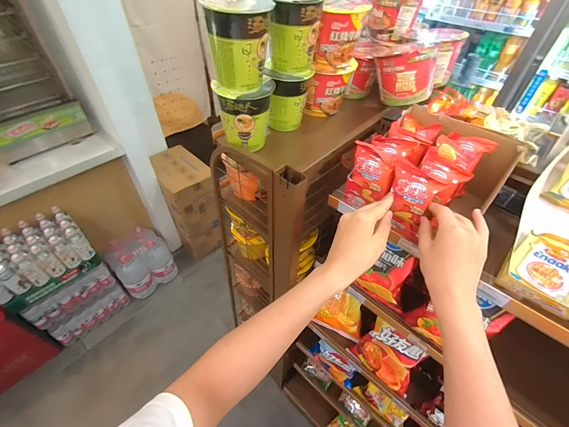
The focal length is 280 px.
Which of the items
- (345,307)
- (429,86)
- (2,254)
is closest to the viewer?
(429,86)

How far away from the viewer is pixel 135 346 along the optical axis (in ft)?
5.230

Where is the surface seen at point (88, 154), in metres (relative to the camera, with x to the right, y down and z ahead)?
(-0.919, -0.274, 1.331)

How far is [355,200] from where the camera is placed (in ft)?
1.694

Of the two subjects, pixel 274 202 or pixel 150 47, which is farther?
pixel 150 47

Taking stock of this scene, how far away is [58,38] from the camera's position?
1231mm

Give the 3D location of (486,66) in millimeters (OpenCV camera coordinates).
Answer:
(1253, -908, 1760)

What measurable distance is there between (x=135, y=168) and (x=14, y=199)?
0.495 metres

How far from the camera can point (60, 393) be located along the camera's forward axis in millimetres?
1460

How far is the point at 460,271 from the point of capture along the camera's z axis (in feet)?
1.122

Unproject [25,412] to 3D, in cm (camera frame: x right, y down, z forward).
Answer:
(-126.8, 97.4, 139.2)

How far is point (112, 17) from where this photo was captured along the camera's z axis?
1.319 metres

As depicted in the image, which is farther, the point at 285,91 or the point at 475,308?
the point at 285,91

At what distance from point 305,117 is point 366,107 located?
8.22 inches

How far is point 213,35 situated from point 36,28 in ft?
4.427

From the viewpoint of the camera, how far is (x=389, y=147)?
483 millimetres

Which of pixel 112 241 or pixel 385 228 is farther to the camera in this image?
pixel 112 241

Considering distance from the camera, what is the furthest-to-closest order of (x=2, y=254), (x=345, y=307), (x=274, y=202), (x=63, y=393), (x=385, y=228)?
(x=63, y=393)
(x=2, y=254)
(x=345, y=307)
(x=274, y=202)
(x=385, y=228)

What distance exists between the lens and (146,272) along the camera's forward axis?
5.562ft

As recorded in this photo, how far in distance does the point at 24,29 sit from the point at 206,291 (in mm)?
1559

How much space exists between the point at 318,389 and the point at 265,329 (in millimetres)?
991

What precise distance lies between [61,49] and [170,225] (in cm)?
102.9

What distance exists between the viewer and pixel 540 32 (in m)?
1.308
